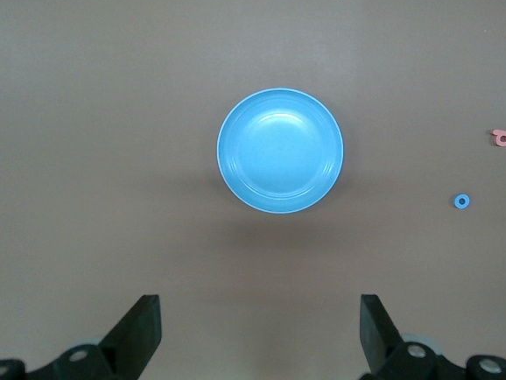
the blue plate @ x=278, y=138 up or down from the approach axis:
up
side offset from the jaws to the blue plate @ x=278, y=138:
right by 3mm
